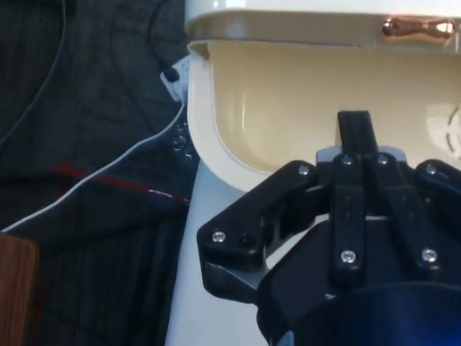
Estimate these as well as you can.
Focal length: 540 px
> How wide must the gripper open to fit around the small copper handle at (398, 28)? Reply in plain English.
Just about 0.014 meters.
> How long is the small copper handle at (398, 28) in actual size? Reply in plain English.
It measures roughly 0.043 meters.
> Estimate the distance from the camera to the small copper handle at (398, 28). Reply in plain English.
The camera is 0.325 meters from the small copper handle at (398, 28).
